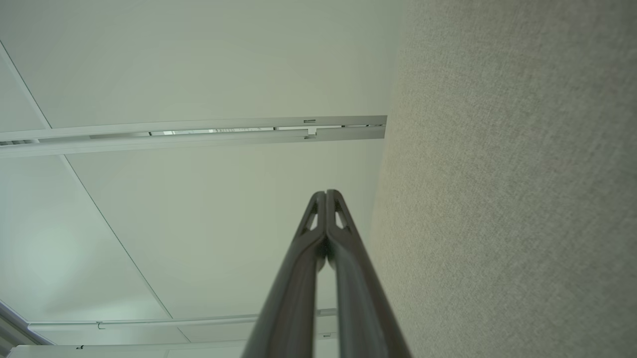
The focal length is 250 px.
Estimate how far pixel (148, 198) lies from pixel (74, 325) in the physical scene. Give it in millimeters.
953 mm
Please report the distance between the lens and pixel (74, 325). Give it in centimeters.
111.1 cm
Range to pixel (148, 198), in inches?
31.1 in
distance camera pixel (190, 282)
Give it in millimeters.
1020 mm
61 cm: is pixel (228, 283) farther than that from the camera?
yes
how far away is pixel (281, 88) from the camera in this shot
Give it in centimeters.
67.5 cm
